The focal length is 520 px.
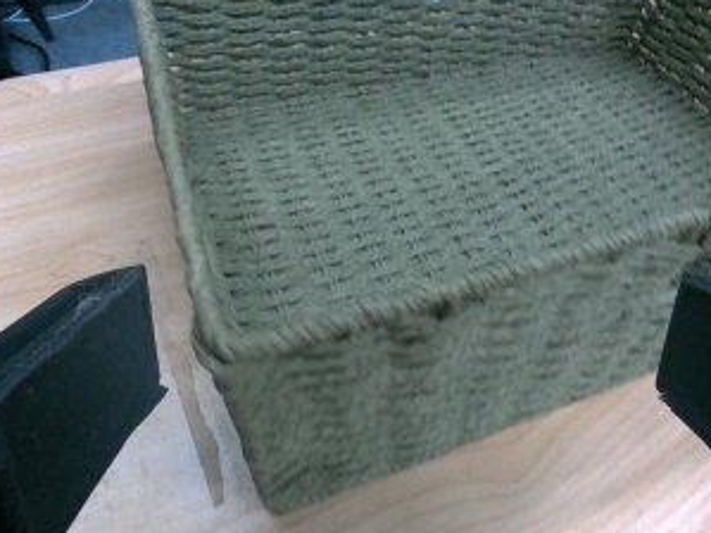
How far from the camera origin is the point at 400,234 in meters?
0.294

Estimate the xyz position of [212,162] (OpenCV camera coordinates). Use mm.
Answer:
(-89, -65, 323)

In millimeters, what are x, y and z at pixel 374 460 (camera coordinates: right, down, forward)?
(7, 73, 195)

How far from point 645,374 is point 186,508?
0.217 m

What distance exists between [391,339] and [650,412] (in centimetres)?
17.3

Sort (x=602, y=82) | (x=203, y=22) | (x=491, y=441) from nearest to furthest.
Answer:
(x=491, y=441) < (x=203, y=22) < (x=602, y=82)

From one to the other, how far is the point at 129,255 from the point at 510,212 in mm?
218

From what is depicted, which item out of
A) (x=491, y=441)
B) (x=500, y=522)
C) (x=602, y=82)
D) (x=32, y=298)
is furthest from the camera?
(x=602, y=82)

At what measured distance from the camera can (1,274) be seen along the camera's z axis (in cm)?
26.9

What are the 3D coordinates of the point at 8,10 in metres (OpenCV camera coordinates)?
(-1.064, -0.784, 1.585)

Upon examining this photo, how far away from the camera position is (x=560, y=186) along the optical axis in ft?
1.070

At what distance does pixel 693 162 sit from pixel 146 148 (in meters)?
0.364

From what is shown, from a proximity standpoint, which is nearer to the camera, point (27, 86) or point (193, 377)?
point (193, 377)

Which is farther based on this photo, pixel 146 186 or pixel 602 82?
pixel 602 82

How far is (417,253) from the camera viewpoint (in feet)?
0.941

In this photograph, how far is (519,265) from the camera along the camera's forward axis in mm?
132

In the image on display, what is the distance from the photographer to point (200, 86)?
335 mm

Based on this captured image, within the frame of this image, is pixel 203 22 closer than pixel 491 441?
No

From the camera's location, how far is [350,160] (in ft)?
1.087

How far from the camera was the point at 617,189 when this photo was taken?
32.6 cm

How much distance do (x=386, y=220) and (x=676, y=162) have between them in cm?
20.8

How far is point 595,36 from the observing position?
0.424 meters

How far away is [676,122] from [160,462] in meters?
0.400
